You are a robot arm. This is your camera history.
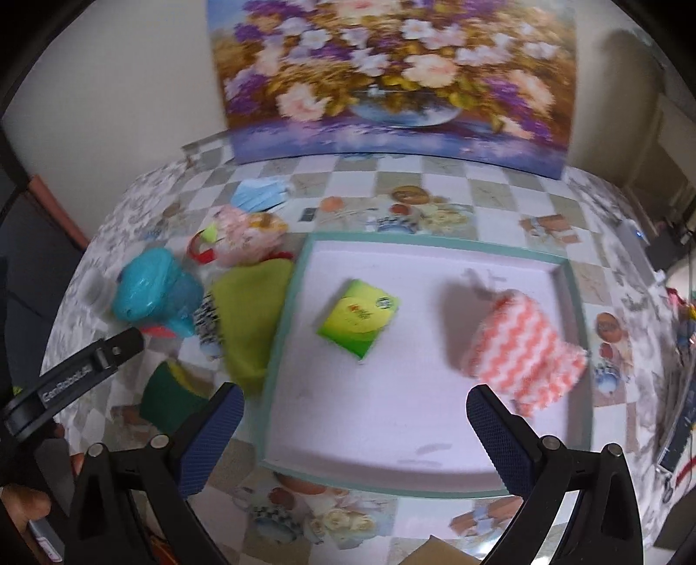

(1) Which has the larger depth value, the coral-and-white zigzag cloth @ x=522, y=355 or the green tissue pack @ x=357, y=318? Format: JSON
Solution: {"result": "green tissue pack"}
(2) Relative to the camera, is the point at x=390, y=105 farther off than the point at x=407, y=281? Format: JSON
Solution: {"result": true}
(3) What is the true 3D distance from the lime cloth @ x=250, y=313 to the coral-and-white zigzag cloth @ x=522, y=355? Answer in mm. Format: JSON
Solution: {"result_mm": 232}
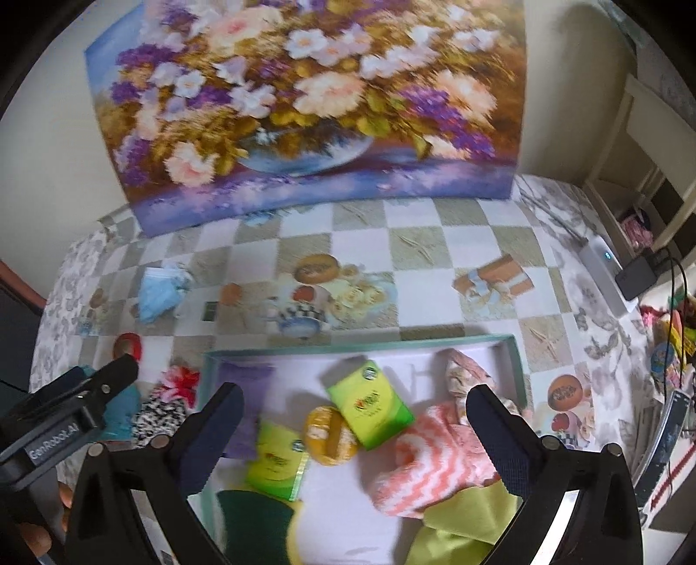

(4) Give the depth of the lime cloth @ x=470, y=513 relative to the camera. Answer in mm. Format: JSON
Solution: {"result_mm": 131}
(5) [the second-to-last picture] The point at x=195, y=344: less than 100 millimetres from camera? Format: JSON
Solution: {"result": false}
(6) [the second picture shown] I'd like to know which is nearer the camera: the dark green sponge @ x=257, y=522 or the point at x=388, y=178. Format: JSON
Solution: {"result": "dark green sponge @ x=257, y=522"}
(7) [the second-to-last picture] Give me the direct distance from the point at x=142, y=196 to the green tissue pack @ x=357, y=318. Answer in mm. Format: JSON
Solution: {"result_mm": 655}
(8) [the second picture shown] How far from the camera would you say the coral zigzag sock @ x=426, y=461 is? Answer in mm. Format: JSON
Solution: {"result_mm": 148}
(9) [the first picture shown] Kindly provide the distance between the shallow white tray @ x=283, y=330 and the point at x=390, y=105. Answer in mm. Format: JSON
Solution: {"result_mm": 352}
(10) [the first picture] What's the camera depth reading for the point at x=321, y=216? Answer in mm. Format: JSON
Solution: {"result_mm": 326}
